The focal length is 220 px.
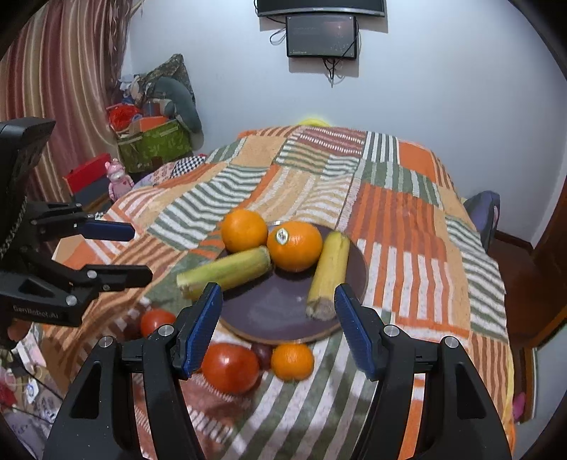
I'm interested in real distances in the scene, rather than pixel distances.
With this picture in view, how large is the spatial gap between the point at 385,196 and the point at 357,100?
978 mm

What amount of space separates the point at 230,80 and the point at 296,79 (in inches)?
18.08

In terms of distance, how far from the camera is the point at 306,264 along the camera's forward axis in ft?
0.811

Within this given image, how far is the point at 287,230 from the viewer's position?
252 mm

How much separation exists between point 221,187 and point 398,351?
18.34 inches

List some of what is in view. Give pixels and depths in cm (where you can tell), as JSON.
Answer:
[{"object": "dark small fruit", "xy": [262, 352], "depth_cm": 18.1}, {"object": "dark purple plate", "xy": [280, 311], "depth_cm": 22.8}, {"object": "screen", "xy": [321, 35]}]

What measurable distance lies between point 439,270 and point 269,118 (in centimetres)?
135.6

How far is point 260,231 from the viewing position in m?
0.283

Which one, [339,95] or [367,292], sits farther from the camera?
[339,95]

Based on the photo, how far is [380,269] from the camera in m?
0.259

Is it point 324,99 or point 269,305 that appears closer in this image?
point 269,305

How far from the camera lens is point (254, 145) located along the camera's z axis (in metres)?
0.563

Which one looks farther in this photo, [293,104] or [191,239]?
[293,104]

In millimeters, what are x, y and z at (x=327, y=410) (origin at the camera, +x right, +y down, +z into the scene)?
(42, 146, 135)

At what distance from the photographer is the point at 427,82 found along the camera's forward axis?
77.4 centimetres

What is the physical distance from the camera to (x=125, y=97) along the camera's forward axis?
4.029 feet

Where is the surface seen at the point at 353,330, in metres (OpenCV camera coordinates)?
(0.033, 0.041, 0.084)

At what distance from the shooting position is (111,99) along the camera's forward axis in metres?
1.214
